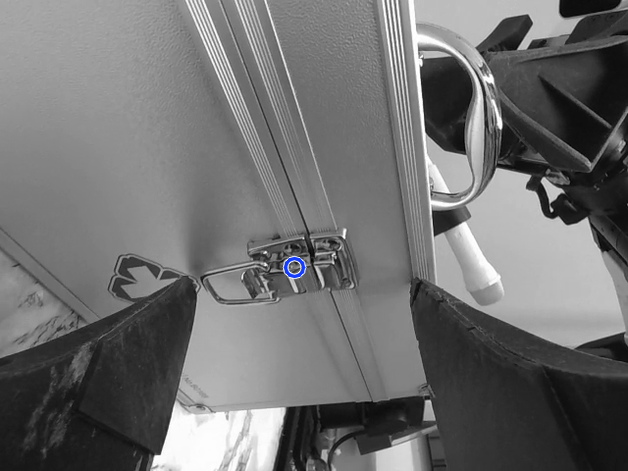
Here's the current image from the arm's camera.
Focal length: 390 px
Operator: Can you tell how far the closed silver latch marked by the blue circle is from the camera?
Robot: 138 millimetres from the camera.
